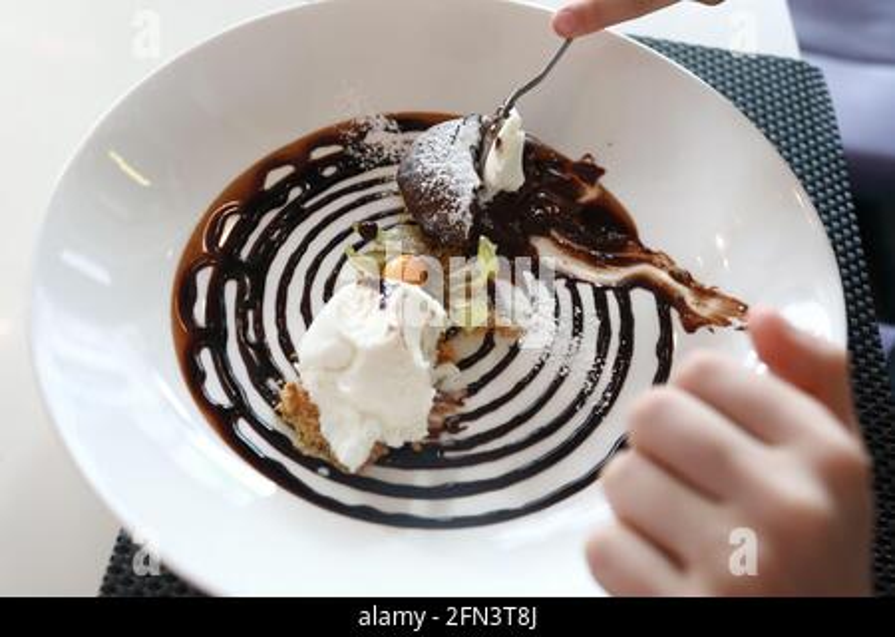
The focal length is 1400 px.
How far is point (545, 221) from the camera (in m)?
0.521
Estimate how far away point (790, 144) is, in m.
0.547
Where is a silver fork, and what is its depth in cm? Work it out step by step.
Position in the image: (532, 82)
Edges: (496, 118), (571, 40)
Apparent size = sqrt((571 - 496)^2 + (118 - 40)^2) = 108 px
Real size: about 4.1 cm
Depth = focal length * real size / apparent size = 1400 * 4.1 / 108 = 53.1 cm
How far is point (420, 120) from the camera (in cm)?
53.6
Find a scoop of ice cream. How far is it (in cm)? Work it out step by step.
Position in the image: (372, 367)
Edges: (351, 470), (390, 283)
Apparent size = sqrt((390 - 351)^2 + (470 - 283)^2) = 191 px
Real size: about 6.3 cm
Depth = focal length * real size / apparent size = 1400 * 6.3 / 191 = 46.2 cm
